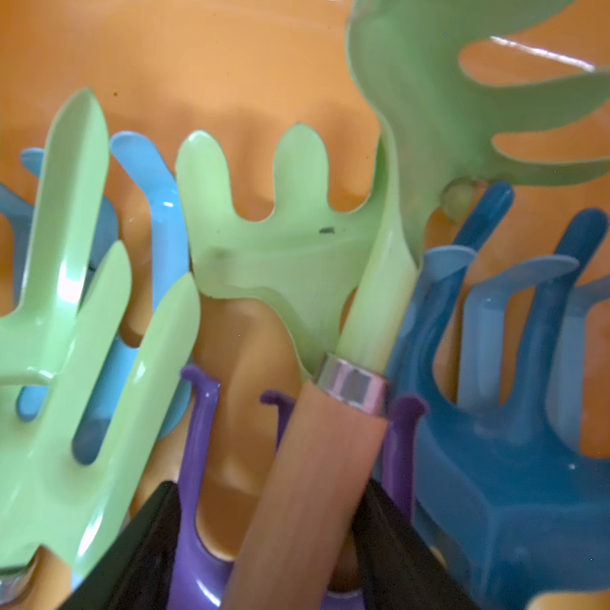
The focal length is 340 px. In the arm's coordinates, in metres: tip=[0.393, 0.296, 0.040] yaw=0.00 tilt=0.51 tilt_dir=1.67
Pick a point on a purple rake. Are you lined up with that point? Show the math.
Purple rake: pixel (189, 509)
Going straight down, the gripper lands at: (273, 499)
Error right in the image: about -0.026 m
Error up in the image: about -0.007 m
Image right, in the arm's axes = (cos(yaw), sin(yaw)) = (cos(0.00), sin(0.00)) = (1.000, 0.000)
Image up, in the arm's axes = (-sin(yaw), cos(yaw)) = (0.000, 1.000)
Move = error right * image right + error up * image up = -0.026 * (1.000, 0.000) + (-0.007) * (0.000, 1.000) = (-0.026, -0.007) m
Goal = tip + move = (0.393, 0.296) + (-0.026, -0.007) = (0.367, 0.289) m
Length of the move = sqrt((-0.026)^2 + (-0.007)^2) = 0.027 m
Lined up (within 0.02 m)? 0.027 >= 0.02, so no
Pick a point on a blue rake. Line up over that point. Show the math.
Blue rake: pixel (537, 501)
Going straight down, the gripper lands at: (273, 499)
Error right in the image: about 0.074 m
Error up in the image: about -0.001 m
Image right, in the arm's axes = (cos(yaw), sin(yaw)) = (cos(0.00), sin(0.00)) = (1.000, 0.000)
Image up, in the arm's axes = (-sin(yaw), cos(yaw)) = (0.000, 1.000)
Move = error right * image right + error up * image up = 0.074 * (1.000, 0.000) + (-0.001) * (0.000, 1.000) = (0.074, -0.001) m
Goal = tip + move = (0.393, 0.296) + (0.074, -0.001) = (0.467, 0.295) m
Length of the move = sqrt(0.074^2 + (-0.001)^2) = 0.074 m
Already lined up (within 0.02 m)? 0.074 >= 0.02, so no
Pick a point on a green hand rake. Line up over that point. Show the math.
Green hand rake: pixel (459, 105)
Going straight down, the gripper lands at: (273, 499)
Error right in the image: about 0.049 m
Error up in the image: about 0.099 m
Image right, in the arm's axes = (cos(yaw), sin(yaw)) = (cos(0.00), sin(0.00)) = (1.000, 0.000)
Image up, in the arm's axes = (-sin(yaw), cos(yaw)) = (0.000, 1.000)
Move = error right * image right + error up * image up = 0.049 * (1.000, 0.000) + 0.099 * (0.000, 1.000) = (0.049, 0.099) m
Goal = tip + move = (0.393, 0.296) + (0.049, 0.099) = (0.442, 0.395) m
Length of the move = sqrt(0.049^2 + 0.099^2) = 0.110 m
Already lined up (within 0.02 m)? 0.110 >= 0.02, so no
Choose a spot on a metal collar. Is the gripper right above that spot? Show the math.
Metal collar: pixel (354, 383)
Going straight down, the gripper lands at: (273, 499)
Error right in the image: about 0.018 m
Error up in the image: about 0.034 m
Image right, in the arm's axes = (cos(yaw), sin(yaw)) = (cos(0.00), sin(0.00)) = (1.000, 0.000)
Image up, in the arm's axes = (-sin(yaw), cos(yaw)) = (0.000, 1.000)
Move = error right * image right + error up * image up = 0.018 * (1.000, 0.000) + 0.034 * (0.000, 1.000) = (0.018, 0.034) m
Goal = tip + move = (0.393, 0.296) + (0.018, 0.034) = (0.411, 0.330) m
Length of the move = sqrt(0.018^2 + 0.034^2) = 0.038 m
Lined up (within 0.02 m)? 0.038 >= 0.02, so no
